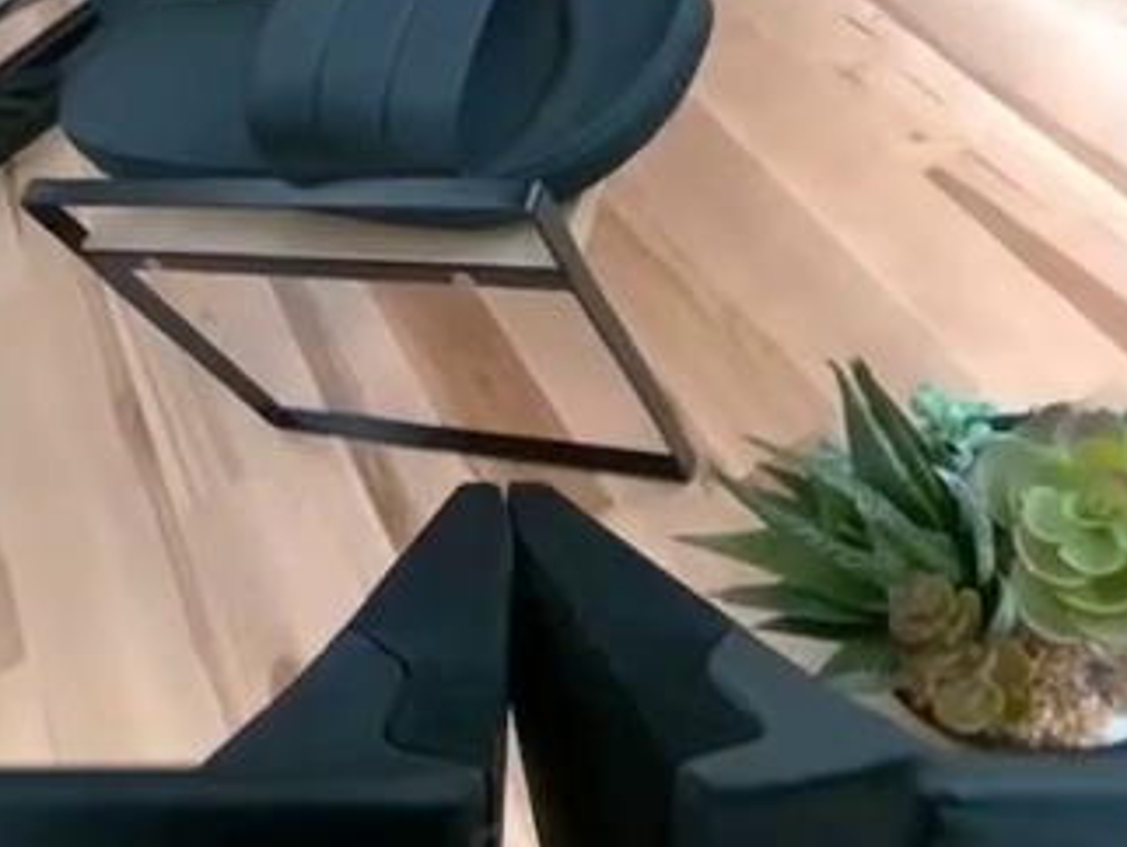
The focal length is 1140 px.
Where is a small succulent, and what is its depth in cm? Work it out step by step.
Position in the image: (1121, 502)
Endpoints: (1104, 642), (1120, 415)
Apparent size = sqrt((1120 - 1104)**2 + (642 - 415)**2) = 228 px
Physical size ~ 6.3 cm
Distance = focal length * physical size / apparent size = 1140 * 6.3 / 228 = 31.5 cm
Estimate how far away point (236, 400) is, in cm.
56.0
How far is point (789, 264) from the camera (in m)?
0.468
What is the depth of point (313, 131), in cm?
33.8
